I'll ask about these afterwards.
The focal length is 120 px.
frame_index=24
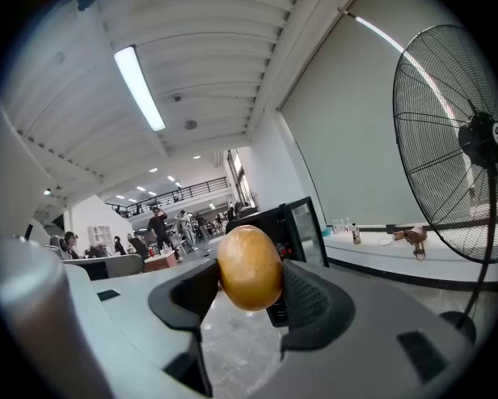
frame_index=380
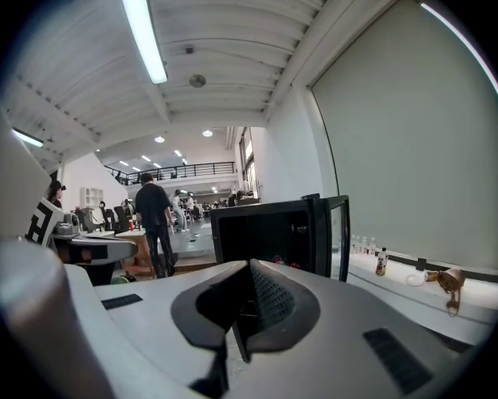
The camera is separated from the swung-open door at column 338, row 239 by 0.54 meters.
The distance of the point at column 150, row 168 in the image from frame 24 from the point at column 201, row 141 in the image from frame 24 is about 1.42 meters.
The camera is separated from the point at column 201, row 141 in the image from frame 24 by 2.72 meters.
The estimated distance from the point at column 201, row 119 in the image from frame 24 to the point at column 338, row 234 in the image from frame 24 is 3.13 meters.
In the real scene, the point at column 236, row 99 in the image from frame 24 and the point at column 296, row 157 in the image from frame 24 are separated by 1.55 meters, point to point.
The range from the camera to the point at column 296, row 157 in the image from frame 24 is 1.88 meters.
